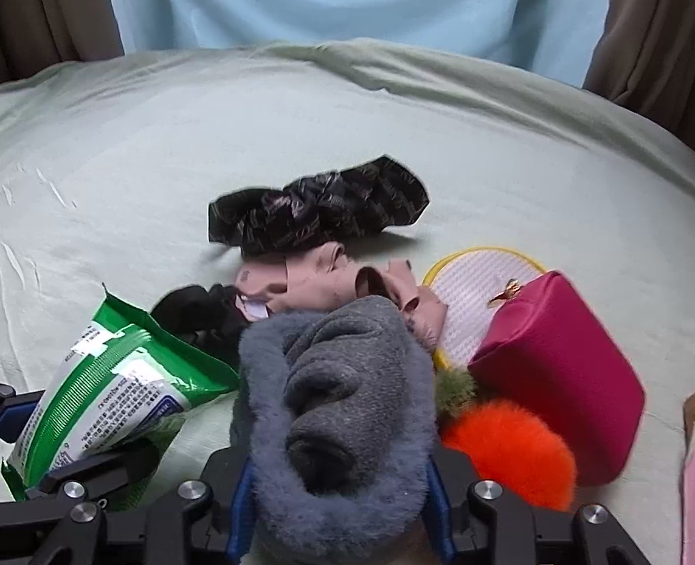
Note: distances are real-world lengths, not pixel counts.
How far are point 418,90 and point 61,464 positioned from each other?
50.6cm

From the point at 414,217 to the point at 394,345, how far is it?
6.02 inches

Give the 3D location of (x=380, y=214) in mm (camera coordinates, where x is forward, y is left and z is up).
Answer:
(241, -22, 44)

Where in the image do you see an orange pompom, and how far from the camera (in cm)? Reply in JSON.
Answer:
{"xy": [512, 450], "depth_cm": 11.9}

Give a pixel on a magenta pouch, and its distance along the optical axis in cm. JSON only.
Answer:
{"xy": [561, 359], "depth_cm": 13.8}

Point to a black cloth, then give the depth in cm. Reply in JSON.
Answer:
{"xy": [202, 311], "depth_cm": 17.8}

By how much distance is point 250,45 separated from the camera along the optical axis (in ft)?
1.907

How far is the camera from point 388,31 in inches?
28.53

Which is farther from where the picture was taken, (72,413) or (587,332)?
(587,332)

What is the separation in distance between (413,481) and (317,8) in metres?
0.940

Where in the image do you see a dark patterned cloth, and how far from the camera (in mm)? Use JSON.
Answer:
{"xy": [318, 207], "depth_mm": 220}

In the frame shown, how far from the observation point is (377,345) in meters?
0.115

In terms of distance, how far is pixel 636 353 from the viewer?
8.03 inches

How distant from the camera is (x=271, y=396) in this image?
0.367ft

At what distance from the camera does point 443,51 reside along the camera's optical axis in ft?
1.560

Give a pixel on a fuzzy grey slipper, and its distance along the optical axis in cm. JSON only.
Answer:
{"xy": [336, 420], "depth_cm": 9.4}

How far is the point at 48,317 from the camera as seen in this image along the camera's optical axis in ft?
0.636

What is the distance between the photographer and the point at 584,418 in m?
0.132

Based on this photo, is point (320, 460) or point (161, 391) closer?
point (320, 460)

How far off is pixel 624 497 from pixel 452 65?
1.732ft

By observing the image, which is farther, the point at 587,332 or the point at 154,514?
the point at 587,332

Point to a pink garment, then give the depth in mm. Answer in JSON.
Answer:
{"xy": [330, 280], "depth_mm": 171}

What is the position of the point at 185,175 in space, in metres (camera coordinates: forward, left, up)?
(0.297, 0.140, 0.097)
